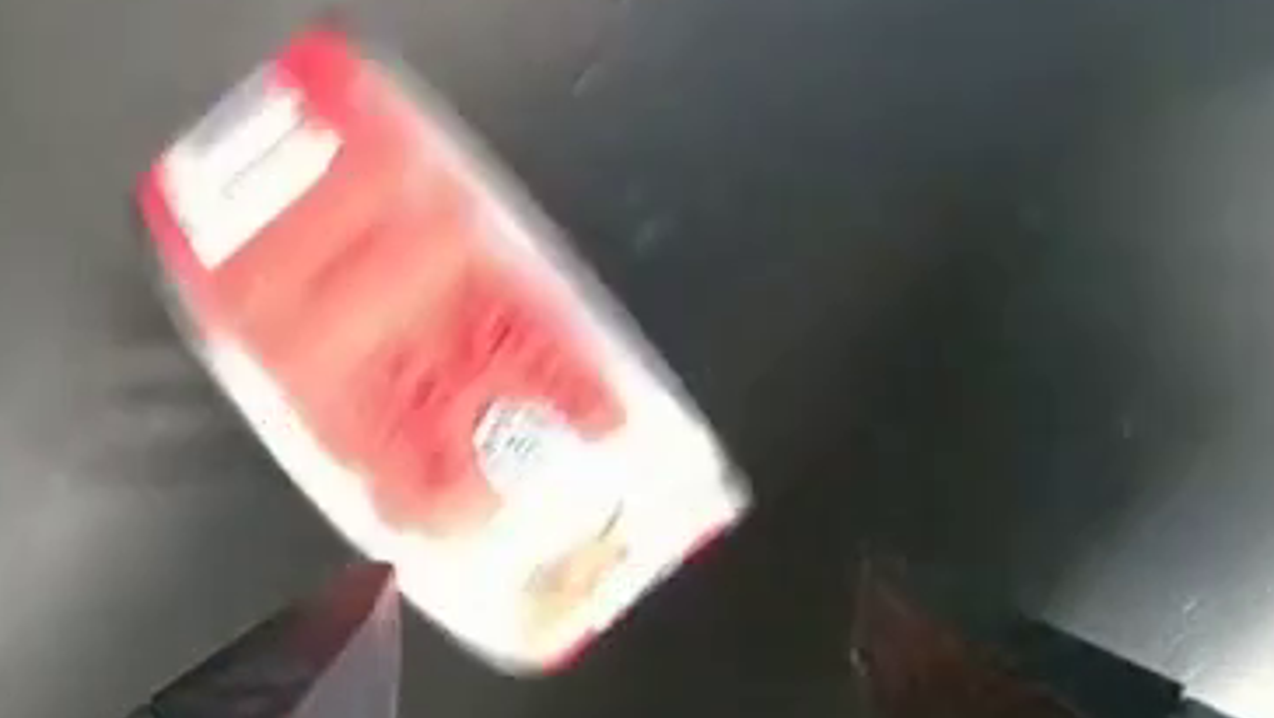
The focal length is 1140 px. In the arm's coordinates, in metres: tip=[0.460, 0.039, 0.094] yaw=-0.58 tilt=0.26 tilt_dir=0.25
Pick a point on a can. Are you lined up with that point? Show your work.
Can: at (439, 355)
Where the gripper would land: (620, 571)
Offset right in the image ≈ -0.018 m
Offset up in the image ≈ 0.023 m
Image right, in the arm's axes = (cos(yaw), sin(yaw)) = (cos(-0.58), sin(-0.58)) = (0.836, -0.548)
Image up, in the arm's axes = (-sin(yaw), cos(yaw)) = (0.548, 0.836)
Move = offset right · image right + offset up · image up = -0.018 · (0.836, -0.548) + 0.023 · (0.548, 0.836) = (-0.002, 0.029) m
Goal = tip + move = (0.460, 0.039) + (-0.002, 0.029) = (0.458, 0.068) m
Length of the move = √((-0.002)² + 0.029²) = 0.029 m
Lined up (within 0.02 m)? 0.029 ≥ 0.02, so no
